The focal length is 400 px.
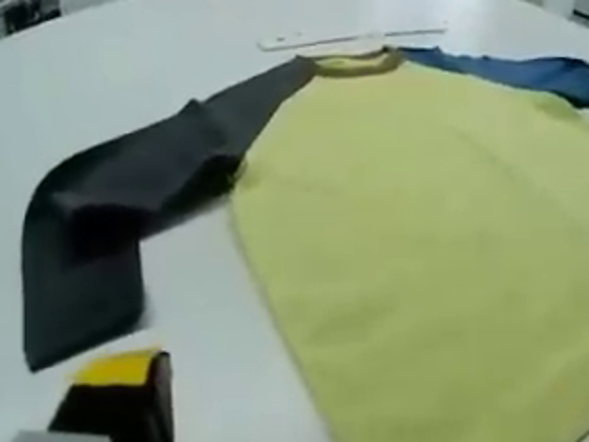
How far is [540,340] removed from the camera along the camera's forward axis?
178mm

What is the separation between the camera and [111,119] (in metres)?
0.384

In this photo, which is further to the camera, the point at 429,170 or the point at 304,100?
the point at 304,100

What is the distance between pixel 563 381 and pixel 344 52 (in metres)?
0.447

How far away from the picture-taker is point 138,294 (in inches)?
8.82

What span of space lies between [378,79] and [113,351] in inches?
14.18

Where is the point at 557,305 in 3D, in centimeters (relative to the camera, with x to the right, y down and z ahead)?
(14.7, 5.3, 19.2)

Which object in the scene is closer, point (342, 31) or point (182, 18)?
point (342, 31)

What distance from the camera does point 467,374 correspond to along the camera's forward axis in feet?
0.569

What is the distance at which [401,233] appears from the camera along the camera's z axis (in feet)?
0.805

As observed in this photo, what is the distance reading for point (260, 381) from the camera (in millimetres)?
184

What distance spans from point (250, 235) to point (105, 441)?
19.1 cm

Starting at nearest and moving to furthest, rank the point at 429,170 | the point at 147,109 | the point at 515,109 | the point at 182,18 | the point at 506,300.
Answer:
the point at 506,300
the point at 429,170
the point at 515,109
the point at 147,109
the point at 182,18

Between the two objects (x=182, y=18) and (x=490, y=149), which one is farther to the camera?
(x=182, y=18)

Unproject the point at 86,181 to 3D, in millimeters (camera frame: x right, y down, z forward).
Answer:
(-175, -28, 302)

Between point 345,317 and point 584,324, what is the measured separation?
0.450 ft

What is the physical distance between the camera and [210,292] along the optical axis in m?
0.225

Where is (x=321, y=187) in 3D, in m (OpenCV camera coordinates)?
(0.019, -0.023, 0.282)

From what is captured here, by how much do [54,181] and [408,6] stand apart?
0.673 m

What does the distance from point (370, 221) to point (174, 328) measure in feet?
0.453

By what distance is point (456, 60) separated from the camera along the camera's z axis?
1.483ft

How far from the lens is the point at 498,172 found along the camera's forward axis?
283 millimetres

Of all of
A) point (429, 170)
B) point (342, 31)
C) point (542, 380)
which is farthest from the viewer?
point (342, 31)
